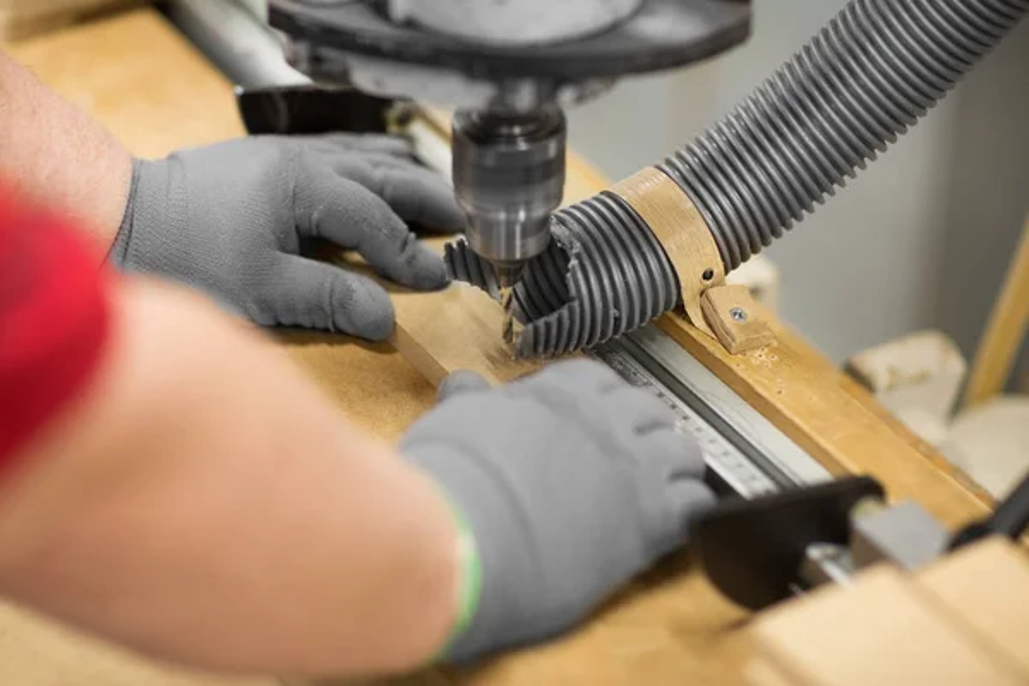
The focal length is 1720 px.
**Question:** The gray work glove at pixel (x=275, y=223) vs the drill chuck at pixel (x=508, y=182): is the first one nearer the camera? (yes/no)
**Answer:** no

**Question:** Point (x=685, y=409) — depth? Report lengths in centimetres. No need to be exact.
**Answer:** 92 centimetres from the camera.

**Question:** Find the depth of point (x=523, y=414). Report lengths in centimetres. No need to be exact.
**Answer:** Roughly 80 centimetres from the viewpoint.

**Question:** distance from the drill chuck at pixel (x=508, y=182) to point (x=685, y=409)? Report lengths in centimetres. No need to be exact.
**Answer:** It's about 18 centimetres.

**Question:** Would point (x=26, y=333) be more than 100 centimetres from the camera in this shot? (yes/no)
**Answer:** no

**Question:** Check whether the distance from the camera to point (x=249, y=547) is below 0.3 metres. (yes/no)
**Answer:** no

